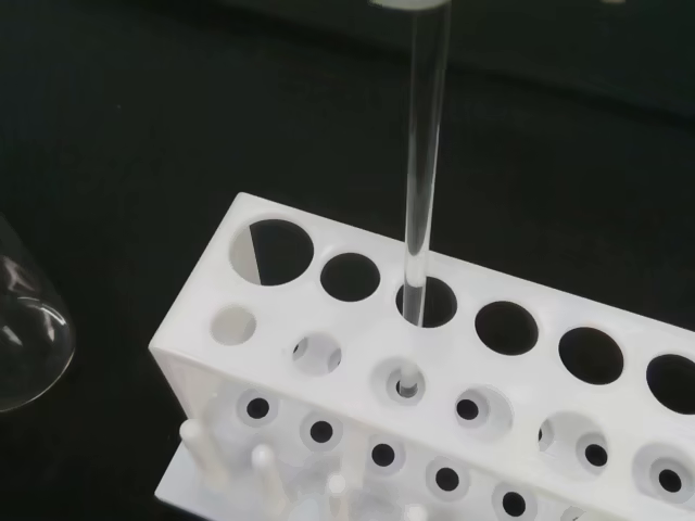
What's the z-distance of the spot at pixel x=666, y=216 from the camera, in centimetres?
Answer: 36.7
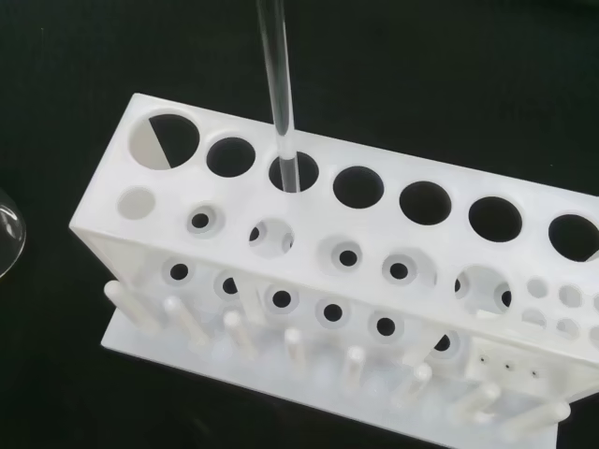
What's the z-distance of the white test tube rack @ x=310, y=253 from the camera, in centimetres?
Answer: 22.7
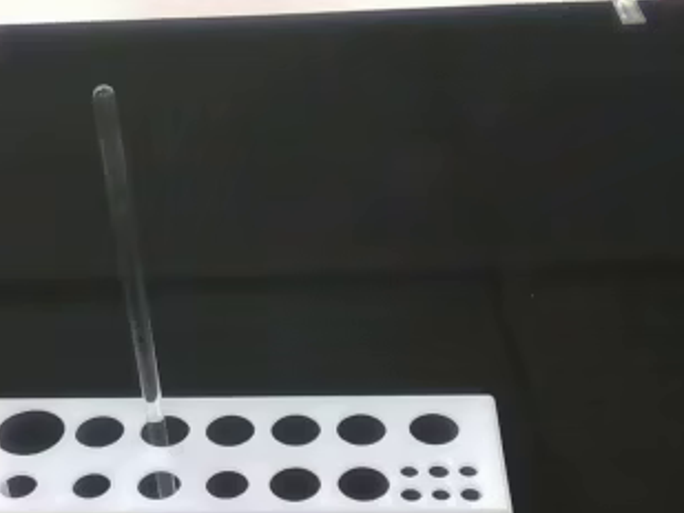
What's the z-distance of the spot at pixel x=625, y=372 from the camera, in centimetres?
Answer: 75.5
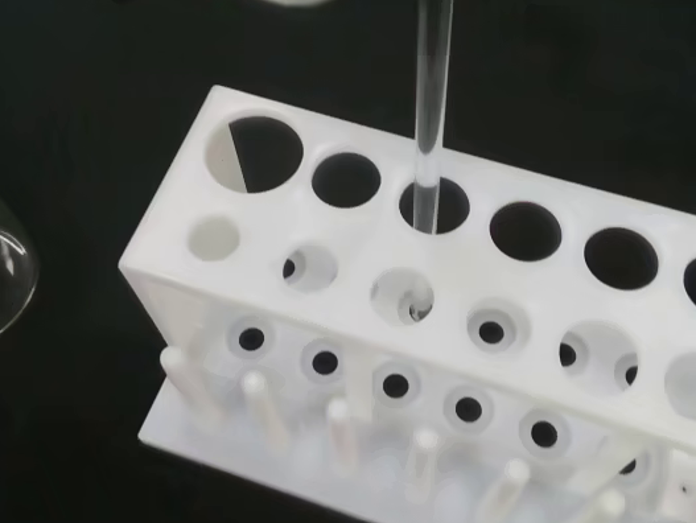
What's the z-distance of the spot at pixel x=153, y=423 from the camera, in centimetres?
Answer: 30.2
